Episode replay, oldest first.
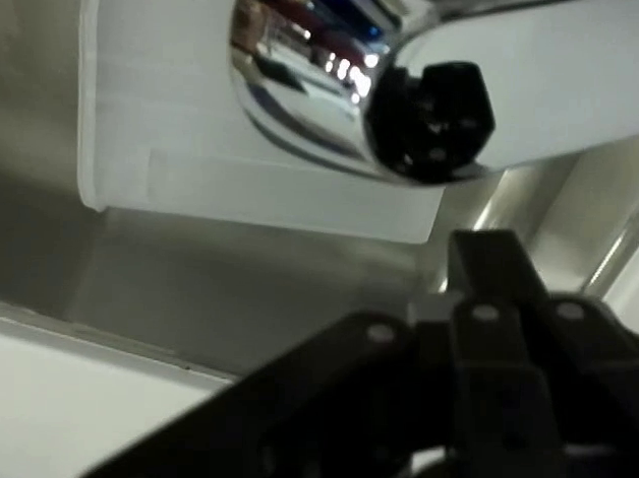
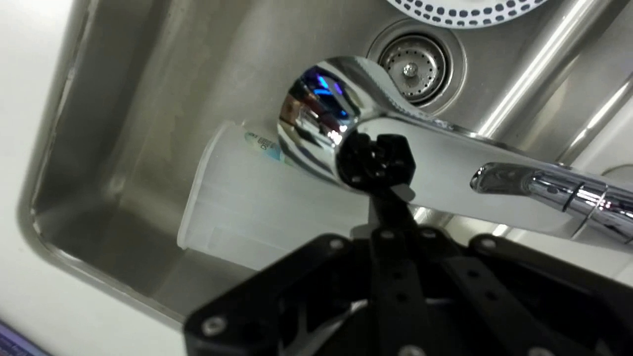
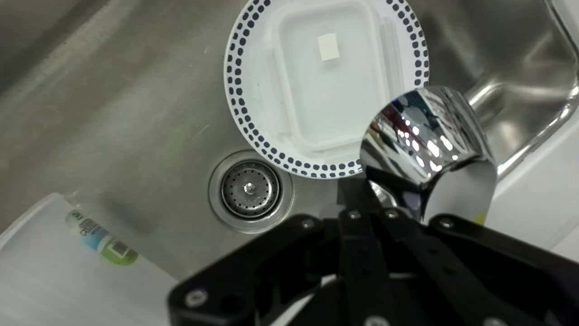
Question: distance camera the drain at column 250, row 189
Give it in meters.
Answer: 0.459 meters

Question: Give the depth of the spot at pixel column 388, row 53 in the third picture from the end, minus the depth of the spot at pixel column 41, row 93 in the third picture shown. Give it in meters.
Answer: -0.266 meters

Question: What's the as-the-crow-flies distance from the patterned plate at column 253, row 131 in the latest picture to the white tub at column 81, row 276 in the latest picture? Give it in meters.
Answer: 0.257 meters

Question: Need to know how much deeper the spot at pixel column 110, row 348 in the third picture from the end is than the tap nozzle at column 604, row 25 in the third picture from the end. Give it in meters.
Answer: 0.323 meters

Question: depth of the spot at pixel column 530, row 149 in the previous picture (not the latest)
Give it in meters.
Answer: 0.385 meters

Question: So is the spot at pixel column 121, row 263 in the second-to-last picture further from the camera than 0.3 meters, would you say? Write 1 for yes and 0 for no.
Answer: 1

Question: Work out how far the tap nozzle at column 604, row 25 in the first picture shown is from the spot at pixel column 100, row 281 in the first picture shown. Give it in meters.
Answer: 0.410 meters

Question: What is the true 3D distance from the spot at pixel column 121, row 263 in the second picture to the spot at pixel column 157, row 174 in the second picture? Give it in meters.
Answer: 0.122 meters

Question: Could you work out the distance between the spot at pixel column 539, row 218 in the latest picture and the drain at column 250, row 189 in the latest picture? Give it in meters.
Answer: 0.339 meters

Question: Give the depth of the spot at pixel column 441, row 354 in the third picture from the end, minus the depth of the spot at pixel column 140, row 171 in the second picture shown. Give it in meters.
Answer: -0.365 meters

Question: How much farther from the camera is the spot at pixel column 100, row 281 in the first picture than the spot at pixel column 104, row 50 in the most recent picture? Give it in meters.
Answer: 0.094 meters

